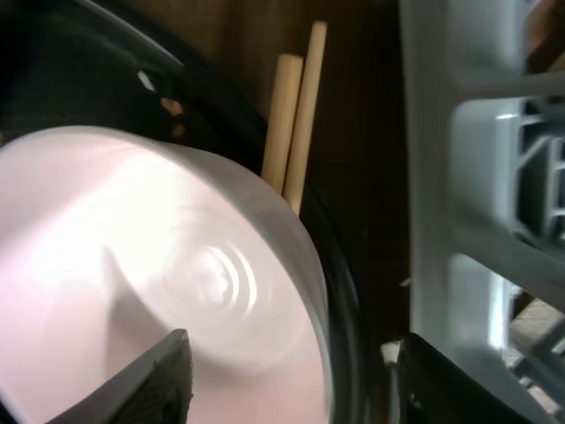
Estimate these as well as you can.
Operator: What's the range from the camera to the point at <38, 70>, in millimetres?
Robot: Estimated at 139 mm.
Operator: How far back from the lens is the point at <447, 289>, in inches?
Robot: 4 in or so.
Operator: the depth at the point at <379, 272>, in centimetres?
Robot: The camera is 17 cm from the point at <379, 272>.
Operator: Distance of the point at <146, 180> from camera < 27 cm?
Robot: yes
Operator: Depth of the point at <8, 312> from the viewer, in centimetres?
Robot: The point at <8, 312> sits about 13 cm away.
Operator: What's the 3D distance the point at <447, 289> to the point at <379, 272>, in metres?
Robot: Around 0.06 m, point to point.
